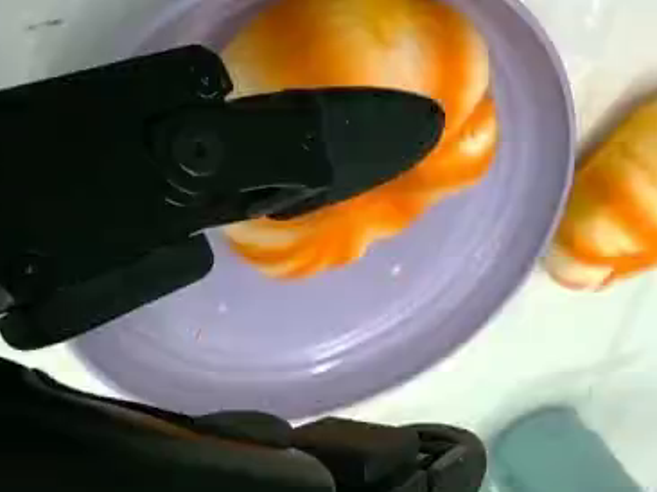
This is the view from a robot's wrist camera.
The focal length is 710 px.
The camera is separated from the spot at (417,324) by 0.314 m.
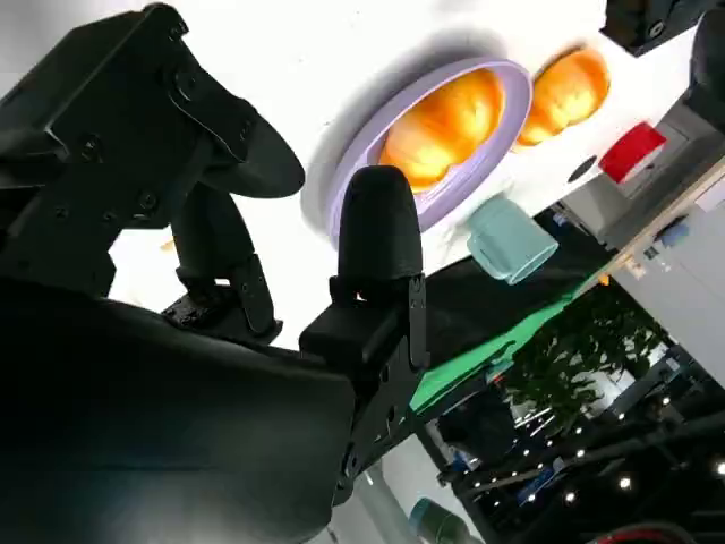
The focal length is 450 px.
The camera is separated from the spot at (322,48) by 0.220 m.
